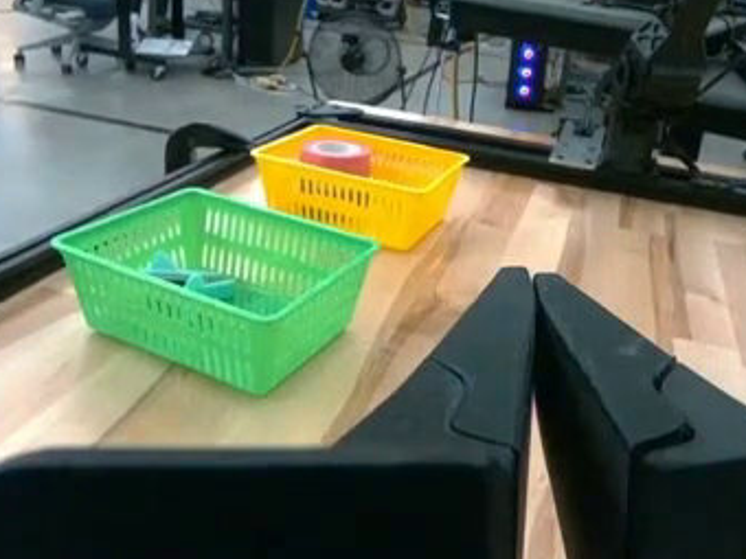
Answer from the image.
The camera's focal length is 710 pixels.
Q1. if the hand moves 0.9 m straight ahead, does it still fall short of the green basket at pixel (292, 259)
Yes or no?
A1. no

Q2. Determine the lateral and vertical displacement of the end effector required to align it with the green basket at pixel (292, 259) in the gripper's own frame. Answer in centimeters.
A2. left by 13.9 cm, down by 17.9 cm

